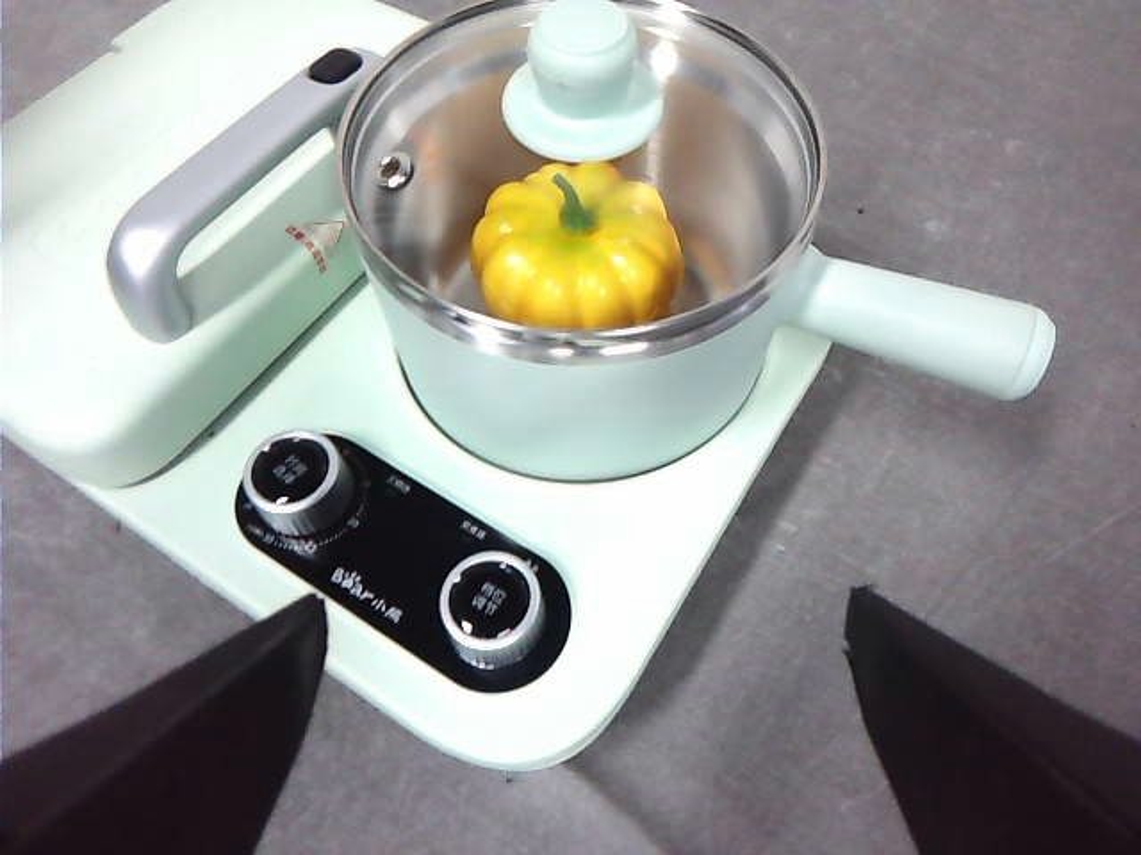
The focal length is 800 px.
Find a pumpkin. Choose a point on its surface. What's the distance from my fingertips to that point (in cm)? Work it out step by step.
Where the fingertips would meet: pixel (591, 617), depth ≈ 12.3 cm
Pumpkin: pixel (578, 248), depth ≈ 29.1 cm
Ahead = object depth - fingertip depth = 29.1 - 12.3 = 16.8 cm
Right of the fingertips ≈ -0.3 cm
Down from the fingertips ≈ -9.4 cm
Straight-line distance = √(ahead² + right² + down²) = √(16.8² + (-0.3)² + (-9.4)²) = 19.3 cm
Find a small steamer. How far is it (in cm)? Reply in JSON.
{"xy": [589, 383], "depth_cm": 24.1}
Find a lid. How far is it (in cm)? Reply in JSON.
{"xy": [582, 81], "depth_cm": 22.4}
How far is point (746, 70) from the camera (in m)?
0.28
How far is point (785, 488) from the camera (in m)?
0.36
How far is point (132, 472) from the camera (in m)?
0.29
